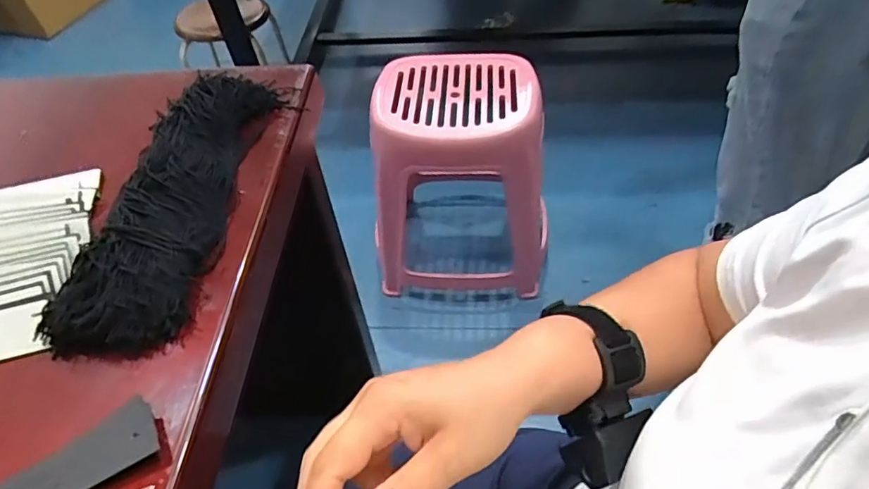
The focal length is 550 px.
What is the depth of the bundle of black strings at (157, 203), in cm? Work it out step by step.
Edges: (256, 81), (92, 355)
Actual span: about 25.6 cm
Span in the image = sqrt((256 - 92)^2 + (355 - 81)^2) = 319 px
Distance = focal length * actual span / span in the image = 550 * 25.6 / 319 = 44.1 cm
